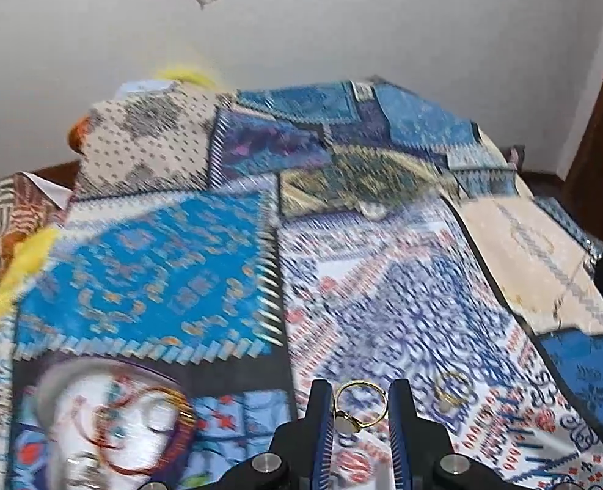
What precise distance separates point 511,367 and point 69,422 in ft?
0.848

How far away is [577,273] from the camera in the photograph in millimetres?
291

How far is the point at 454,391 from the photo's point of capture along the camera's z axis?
0.173 m

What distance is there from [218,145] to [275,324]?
41.7cm

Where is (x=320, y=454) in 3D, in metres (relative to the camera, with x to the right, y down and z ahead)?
(0.003, 0.051, 0.082)

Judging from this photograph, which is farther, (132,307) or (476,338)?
(132,307)

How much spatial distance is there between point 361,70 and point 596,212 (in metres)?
1.437

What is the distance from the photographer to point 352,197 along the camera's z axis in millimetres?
441

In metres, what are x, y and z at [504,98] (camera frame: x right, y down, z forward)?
(0.957, -0.766, 1.563)

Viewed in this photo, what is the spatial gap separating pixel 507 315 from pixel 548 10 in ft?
6.195

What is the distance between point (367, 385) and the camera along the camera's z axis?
18.3 centimetres

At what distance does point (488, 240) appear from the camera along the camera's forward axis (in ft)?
1.014

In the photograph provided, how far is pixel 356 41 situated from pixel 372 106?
2.519 ft

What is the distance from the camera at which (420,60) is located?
1407 millimetres

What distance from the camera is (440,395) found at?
0.171 meters

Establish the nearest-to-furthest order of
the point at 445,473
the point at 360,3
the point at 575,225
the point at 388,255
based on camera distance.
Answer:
the point at 445,473, the point at 388,255, the point at 575,225, the point at 360,3

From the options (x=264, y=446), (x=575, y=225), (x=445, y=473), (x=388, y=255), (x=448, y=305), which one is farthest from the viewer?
(x=575, y=225)

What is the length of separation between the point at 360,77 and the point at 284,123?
92.8cm

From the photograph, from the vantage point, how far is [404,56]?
138.9 centimetres

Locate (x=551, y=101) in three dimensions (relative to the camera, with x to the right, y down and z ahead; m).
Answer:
(1.292, -0.836, 1.598)

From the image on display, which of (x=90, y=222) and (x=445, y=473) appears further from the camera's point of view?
(x=90, y=222)

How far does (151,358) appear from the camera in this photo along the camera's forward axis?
231mm

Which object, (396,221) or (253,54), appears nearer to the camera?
(396,221)
